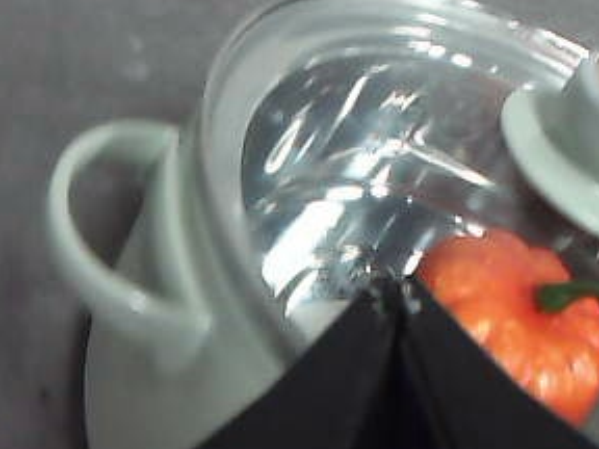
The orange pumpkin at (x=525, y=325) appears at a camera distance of 319mm.
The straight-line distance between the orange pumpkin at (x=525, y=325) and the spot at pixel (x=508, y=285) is 16mm.
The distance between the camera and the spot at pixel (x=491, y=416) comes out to 91mm.
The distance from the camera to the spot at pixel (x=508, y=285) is 328mm.
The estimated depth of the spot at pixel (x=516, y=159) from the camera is 278mm.
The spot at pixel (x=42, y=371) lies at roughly 360mm from the camera.
